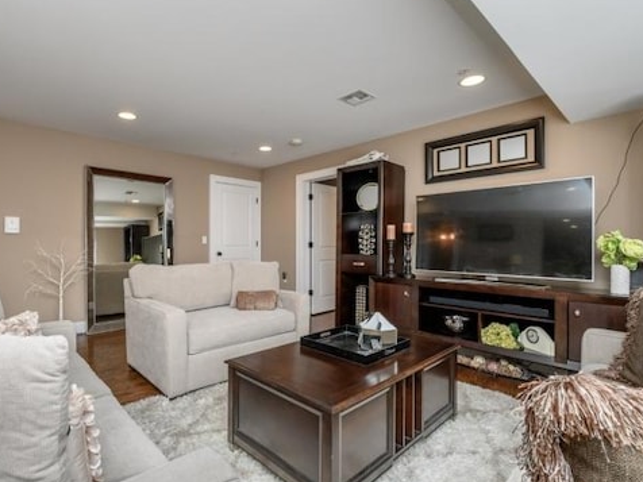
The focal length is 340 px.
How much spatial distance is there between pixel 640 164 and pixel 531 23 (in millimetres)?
1796

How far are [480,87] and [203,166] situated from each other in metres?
3.45

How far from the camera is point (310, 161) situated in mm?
4793

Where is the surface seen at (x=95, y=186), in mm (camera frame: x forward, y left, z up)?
(3764, 2714, 646)

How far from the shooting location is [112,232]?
4131 mm

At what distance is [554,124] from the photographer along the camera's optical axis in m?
3.04

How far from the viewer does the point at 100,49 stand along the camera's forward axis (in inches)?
79.1

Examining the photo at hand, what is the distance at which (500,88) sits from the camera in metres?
2.89

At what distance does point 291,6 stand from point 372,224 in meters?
2.50

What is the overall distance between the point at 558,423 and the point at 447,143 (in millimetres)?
3397

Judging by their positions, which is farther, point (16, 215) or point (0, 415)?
point (16, 215)

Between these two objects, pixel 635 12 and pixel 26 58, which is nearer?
pixel 635 12

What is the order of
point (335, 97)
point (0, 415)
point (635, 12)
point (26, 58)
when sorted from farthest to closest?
point (335, 97) → point (26, 58) → point (635, 12) → point (0, 415)

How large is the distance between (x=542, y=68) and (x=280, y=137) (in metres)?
2.50

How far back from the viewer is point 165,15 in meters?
1.76

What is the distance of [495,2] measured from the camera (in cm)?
149

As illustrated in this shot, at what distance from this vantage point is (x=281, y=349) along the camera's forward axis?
1874 millimetres

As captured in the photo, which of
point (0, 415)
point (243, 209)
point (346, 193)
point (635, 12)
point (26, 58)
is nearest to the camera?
point (0, 415)

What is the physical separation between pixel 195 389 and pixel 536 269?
8.90 feet

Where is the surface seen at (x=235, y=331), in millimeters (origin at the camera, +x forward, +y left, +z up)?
(2449, 651, -670)

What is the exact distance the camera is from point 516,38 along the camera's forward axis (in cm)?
177

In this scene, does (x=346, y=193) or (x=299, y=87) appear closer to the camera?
(x=299, y=87)

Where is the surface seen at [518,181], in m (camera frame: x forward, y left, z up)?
(3.21, -1.68, 0.52)
